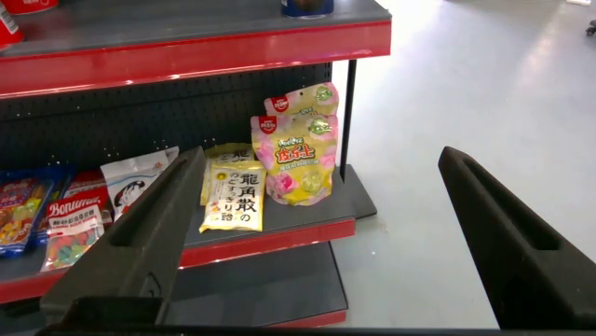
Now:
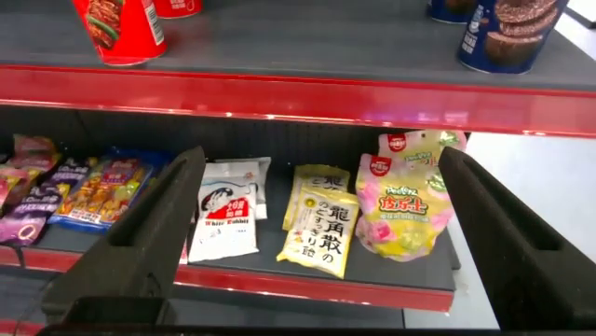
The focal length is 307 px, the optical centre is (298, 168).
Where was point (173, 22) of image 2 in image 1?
[29, 17]
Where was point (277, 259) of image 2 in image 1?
[200, 231]
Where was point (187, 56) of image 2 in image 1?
[47, 40]
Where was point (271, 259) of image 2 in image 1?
[195, 233]
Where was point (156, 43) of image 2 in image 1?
[11, 32]
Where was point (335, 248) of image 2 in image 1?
[250, 208]
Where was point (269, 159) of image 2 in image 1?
[177, 148]
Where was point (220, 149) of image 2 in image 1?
[124, 148]
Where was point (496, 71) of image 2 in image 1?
[310, 15]
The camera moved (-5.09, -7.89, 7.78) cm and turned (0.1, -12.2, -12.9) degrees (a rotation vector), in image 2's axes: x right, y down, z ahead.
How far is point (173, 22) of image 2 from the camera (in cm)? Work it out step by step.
Match in image 1: (29, 17)
Lens distortion: small
Corrected for the turn = (29, 17) rotated by (-0.1, 12.2, 12.9) degrees = (160, -5)
Shift in y = -5 - 22 = -27 px
Pixels from centre = -5 - 168 = -173 px
Depth = (focal length * move down - pixels from centre * move ahead) / shift = (307 * (-7.89) - (-173) * 7.78) / (-27) = (-2422.23 - (-1345.94)) / (-27) = -1076.29 / (-27) = 39.9 cm
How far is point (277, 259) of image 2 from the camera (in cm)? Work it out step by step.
Match in image 1: (200, 231)
Lens distortion: small
Corrected for the turn = (200, 231) rotated by (-0.1, 12.2, 12.9) degrees = (257, 213)
Shift in y = 213 - 259 = -46 px
Pixels from centre = 213 - 168 = 45 px
Depth = (focal length * move down - pixels from centre * move ahead) / shift = (307 * (-7.89) - 45 * 7.78) / (-46) = (-2422.23 - 350.1) / (-46) = -2772.33 / (-46) = 60.3 cm
